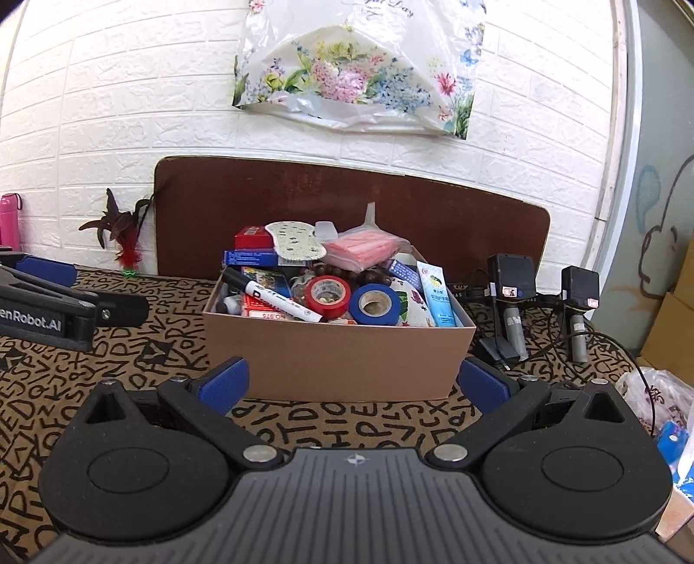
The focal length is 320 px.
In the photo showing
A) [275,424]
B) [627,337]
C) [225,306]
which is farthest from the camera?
[627,337]

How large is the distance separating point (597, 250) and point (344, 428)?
2.729 feet

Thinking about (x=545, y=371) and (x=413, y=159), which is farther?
(x=413, y=159)

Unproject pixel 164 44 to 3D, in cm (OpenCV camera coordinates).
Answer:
(-39.5, -48.7, 44.4)

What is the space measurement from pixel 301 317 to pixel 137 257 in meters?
0.509

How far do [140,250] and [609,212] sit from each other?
1184mm

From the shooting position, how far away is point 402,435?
1.094 ft

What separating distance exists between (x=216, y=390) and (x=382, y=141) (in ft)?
1.933

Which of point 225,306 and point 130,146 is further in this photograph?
point 130,146

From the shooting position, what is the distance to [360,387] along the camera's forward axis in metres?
0.368

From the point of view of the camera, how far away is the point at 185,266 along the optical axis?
24.56 inches

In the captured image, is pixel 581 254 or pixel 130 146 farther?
pixel 581 254

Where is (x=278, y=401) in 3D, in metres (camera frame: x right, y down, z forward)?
(-0.093, 0.143, 0.361)

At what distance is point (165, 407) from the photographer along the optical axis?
0.245ft

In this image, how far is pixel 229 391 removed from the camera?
4.25 inches

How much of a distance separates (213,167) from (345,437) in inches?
20.60

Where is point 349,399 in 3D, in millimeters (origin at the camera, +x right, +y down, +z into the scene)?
(-8, 143, 376)

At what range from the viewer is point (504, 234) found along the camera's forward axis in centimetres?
65.2

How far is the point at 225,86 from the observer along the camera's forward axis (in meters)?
0.509

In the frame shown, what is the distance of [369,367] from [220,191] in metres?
0.446

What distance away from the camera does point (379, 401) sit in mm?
385

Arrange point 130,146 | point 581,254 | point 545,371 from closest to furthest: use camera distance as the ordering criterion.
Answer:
point 545,371 → point 130,146 → point 581,254

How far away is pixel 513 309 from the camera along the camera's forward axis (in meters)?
0.507
